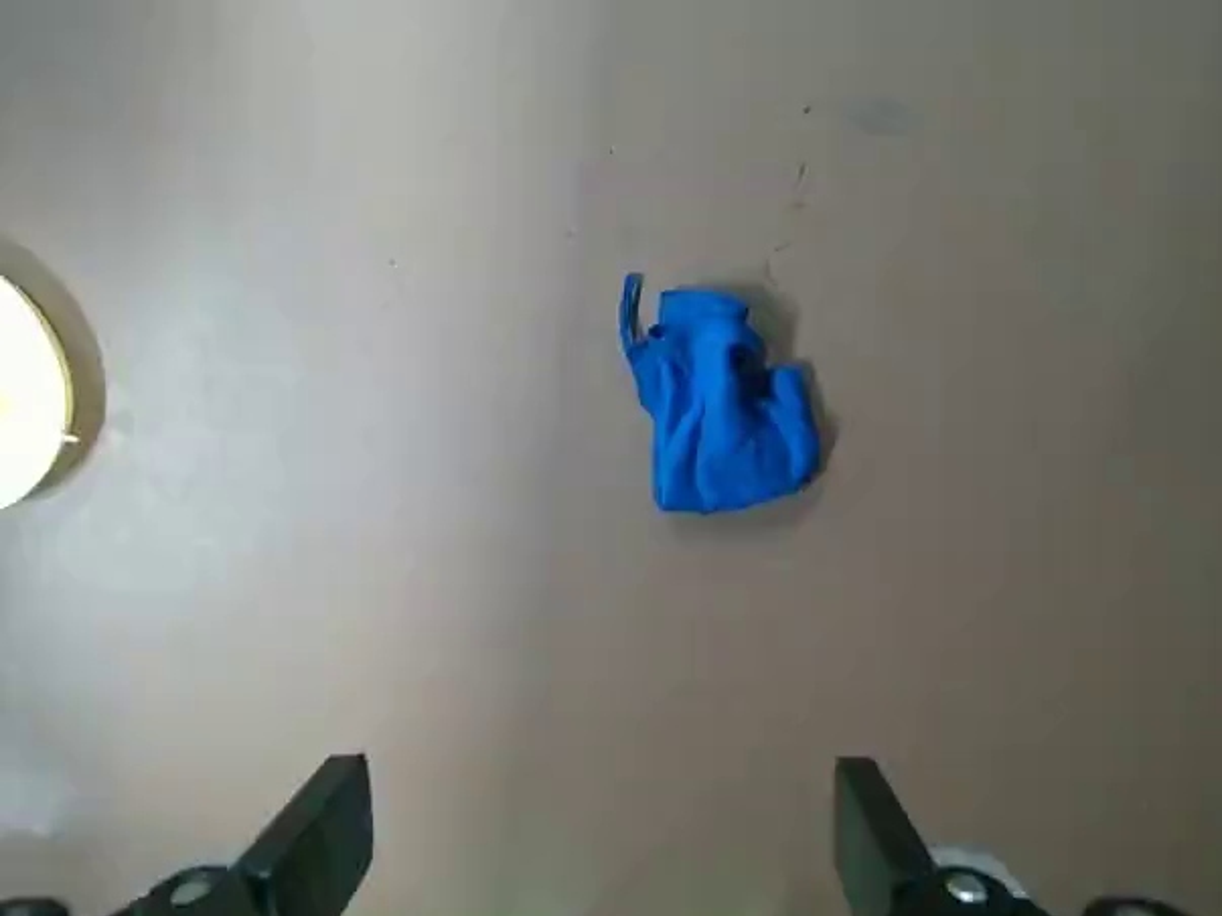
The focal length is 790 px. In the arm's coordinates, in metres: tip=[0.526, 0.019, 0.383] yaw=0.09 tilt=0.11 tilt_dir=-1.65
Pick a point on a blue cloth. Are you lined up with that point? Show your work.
Blue cloth: at (736, 440)
Where the gripper would land: (650, 444)
Gap right in the image ≈ 0.054 m
Gap up in the image ≈ 0.008 m
Image right, in the arm's axes = (cos(yaw), sin(yaw)) = (cos(0.09), sin(0.09)) = (0.996, 0.090)
Image up, in the arm's axes = (-sin(yaw), cos(yaw)) = (-0.090, 0.996)
Move = gap right × image right + gap up × image up = 0.054 × (0.996, 0.090) + 0.008 × (-0.090, 0.996) = (0.053, 0.013) m
Target = tip + move = (0.526, 0.019) + (0.053, 0.013) = (0.579, 0.032) m
Length of the move = √(0.053² + 0.013²) = 0.055 m
Lined up (within 0.02 m)? 0.055 ≥ 0.02, so no
